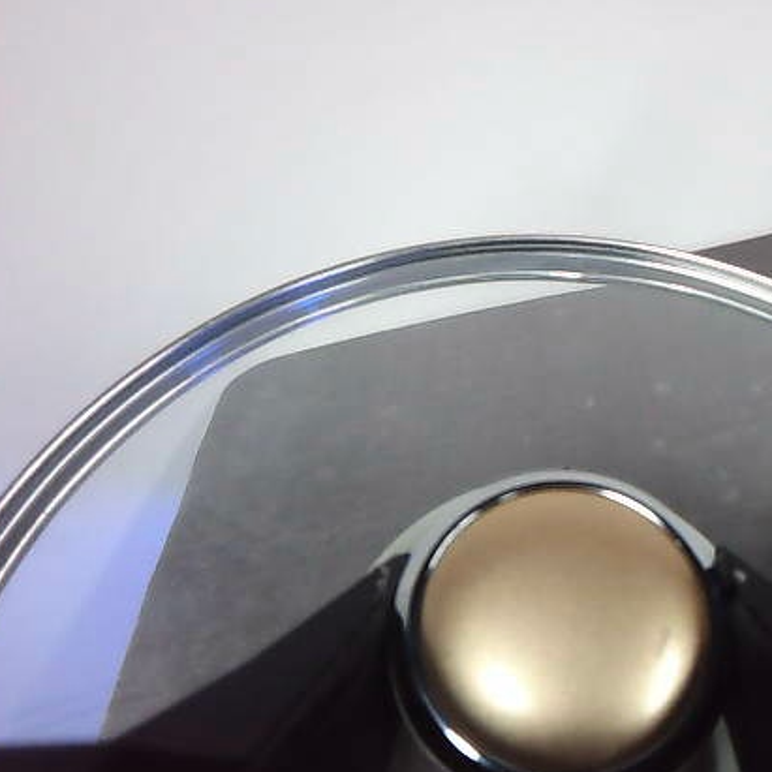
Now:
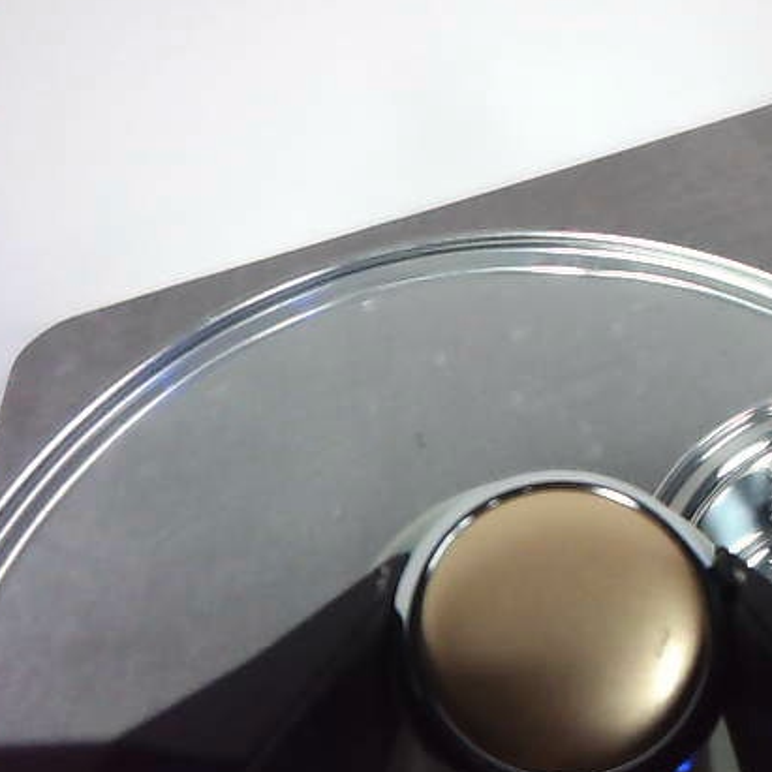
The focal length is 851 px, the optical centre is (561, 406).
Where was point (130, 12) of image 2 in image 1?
[365, 100]
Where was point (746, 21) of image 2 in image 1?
out of view
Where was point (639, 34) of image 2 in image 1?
out of view
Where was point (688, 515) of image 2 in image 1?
out of view
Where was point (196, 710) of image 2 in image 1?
on the gripper
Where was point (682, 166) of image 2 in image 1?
out of view
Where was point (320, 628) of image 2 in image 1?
on the gripper
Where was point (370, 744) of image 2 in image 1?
on the gripper
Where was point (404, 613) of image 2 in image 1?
on the gripper
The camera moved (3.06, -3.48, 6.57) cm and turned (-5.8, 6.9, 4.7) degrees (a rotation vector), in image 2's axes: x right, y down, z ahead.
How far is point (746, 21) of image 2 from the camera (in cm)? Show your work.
Match in image 1: out of view, so can't triangulate
Estimated depth ~ 74.6 cm
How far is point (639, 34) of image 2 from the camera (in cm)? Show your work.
Match in image 1: out of view, so can't triangulate
Estimated depth ~ 73.0 cm
